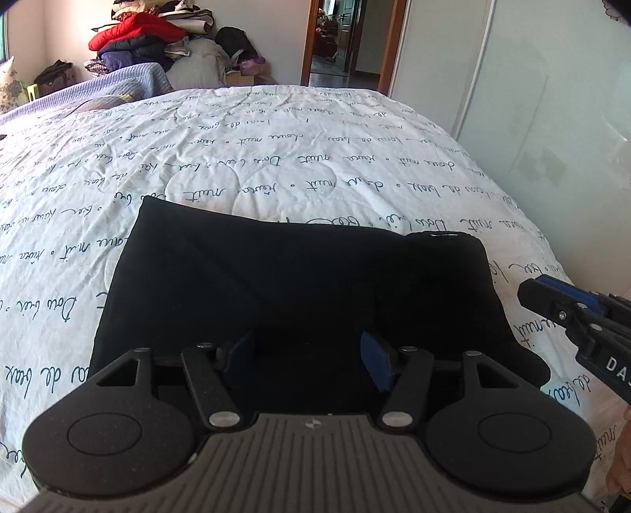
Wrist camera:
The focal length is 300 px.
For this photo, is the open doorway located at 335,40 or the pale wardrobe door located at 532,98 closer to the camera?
pale wardrobe door
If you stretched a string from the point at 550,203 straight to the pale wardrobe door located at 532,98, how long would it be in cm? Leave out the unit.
26.4
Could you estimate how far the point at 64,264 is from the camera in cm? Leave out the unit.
20.1
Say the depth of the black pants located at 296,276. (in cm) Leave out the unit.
18.1
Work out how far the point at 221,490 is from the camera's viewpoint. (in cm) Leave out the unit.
3.9
